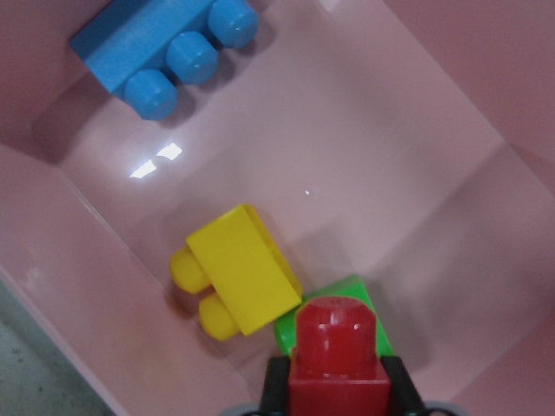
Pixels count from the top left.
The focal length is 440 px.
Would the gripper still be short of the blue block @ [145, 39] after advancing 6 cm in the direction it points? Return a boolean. true
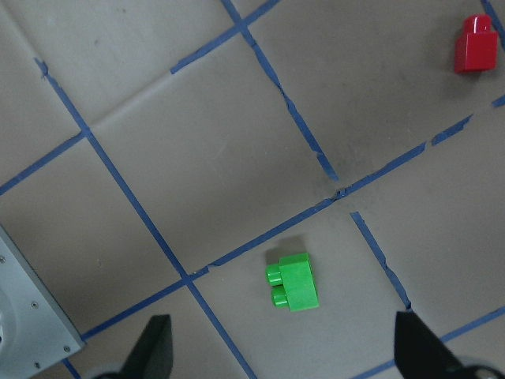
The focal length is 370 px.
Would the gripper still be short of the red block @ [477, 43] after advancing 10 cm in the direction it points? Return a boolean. true
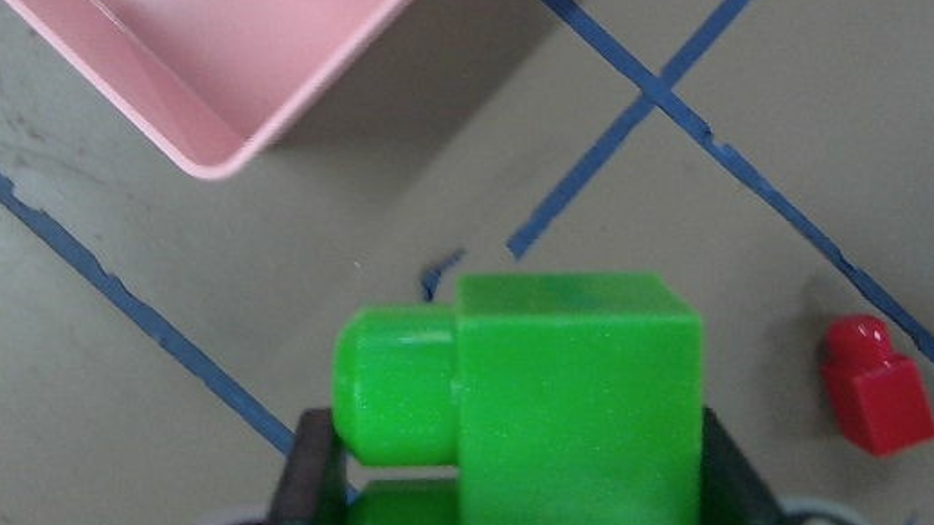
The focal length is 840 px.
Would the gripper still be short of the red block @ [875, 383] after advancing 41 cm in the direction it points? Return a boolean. false
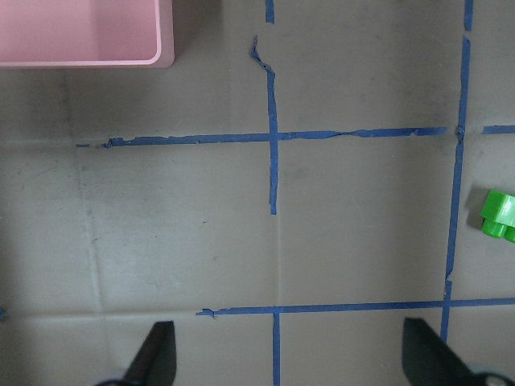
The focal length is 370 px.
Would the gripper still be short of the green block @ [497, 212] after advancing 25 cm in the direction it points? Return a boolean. true
